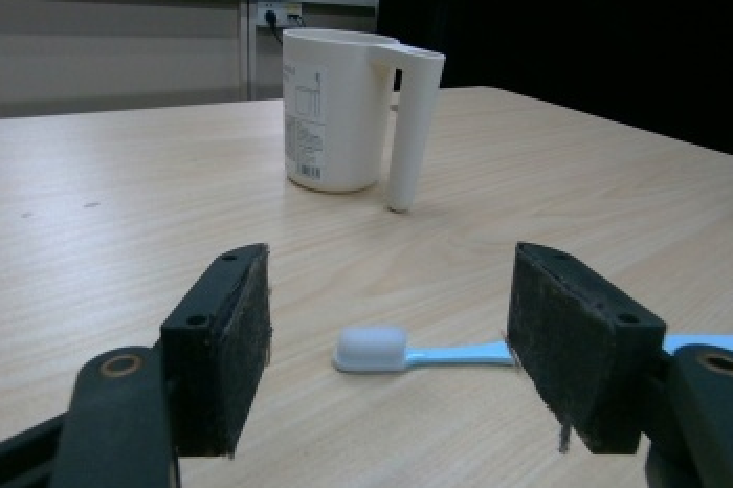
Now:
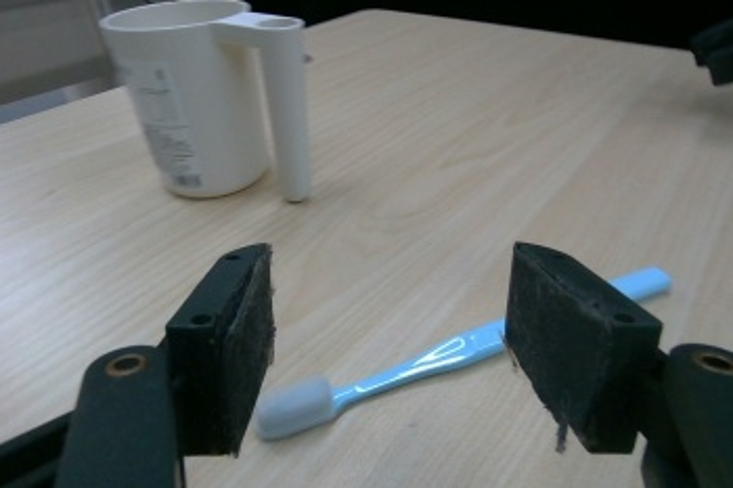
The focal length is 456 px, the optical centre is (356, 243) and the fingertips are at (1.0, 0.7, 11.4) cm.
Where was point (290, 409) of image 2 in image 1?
[368, 347]
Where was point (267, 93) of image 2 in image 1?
[400, 109]
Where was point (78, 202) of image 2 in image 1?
[212, 171]
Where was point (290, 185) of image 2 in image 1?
[395, 195]
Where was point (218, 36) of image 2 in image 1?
[372, 57]
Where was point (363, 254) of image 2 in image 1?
[449, 262]
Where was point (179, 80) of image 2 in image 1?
[330, 85]
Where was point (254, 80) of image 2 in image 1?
[389, 100]
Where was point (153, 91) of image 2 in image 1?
[307, 89]
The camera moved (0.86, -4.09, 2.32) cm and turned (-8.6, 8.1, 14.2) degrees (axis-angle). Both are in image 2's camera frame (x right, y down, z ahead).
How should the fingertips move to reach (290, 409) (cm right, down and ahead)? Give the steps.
Match in image 1: (368, 347)
Lens distortion: small
Corrected for the turn = (368, 347) rotated by (8.6, -8.1, -14.2) degrees = (321, 280)
Disparity in y = 280 − 409 = -129 px
Pixels from centre = 280 − 243 = 37 px
Depth = (focal length × move down − pixels from centre × move ahead) ÷ disparity = (456 × (-4.09) − 37 × 2.32) ÷ (-129) = (-1865.04 − 85.84) ÷ (-129) = -1950.88 ÷ (-129) = 15.1 cm
Right of the camera = (x − centre x) × depth ÷ focal length = (290 − 356) × 15.1 ÷ 456 = -2.2 cm
Down from the camera = (y − centre y) × depth ÷ focal length = (409 − 243) × 15.1 ÷ 456 = 5.5 cm
Offset = (right, down, depth) − fingertips = (-2.2, 5.5, 15.1) − (1.0, 0.7, 11.4) = (-3.2, 4.8, 3.7) cm
If I closed now, would that point be between the fingertips? no
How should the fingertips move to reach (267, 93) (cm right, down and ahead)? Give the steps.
Match in image 1: (400, 109)
Lens distortion: small
Corrected for the turn = (400, 109) rotated by (8.6, -8.1, -14.2) degrees = (291, 32)
Disparity in y = 32 − 93 = -61 px
Pixels from centre = 32 − 243 = -211 px
Depth = (focal length × move down − pixels from centre × move ahead) ÷ disparity = (456 × (-4.09) − (-211) × 2.32) ÷ (-61) = (-1865.04 − (-489.52)) ÷ (-61) = -1375.52 ÷ (-61) = 22.5 cm
Right of the camera = (x − centre x) × depth ÷ focal length = (267 − 356) × 22.5 ÷ 456 = -4.4 cm
Down from the camera = (y − centre y) × depth ÷ focal length = (93 − 243) × 22.5 ÷ 456 = -7.4 cm
Offset = (right, down, depth) − fingertips = (-4.4, -7.4, 22.5) − (1.0, 0.7, 11.4) = (-5.4, -8.1, 11.1) cm
If I closed now, would that point be between the fingertips? no
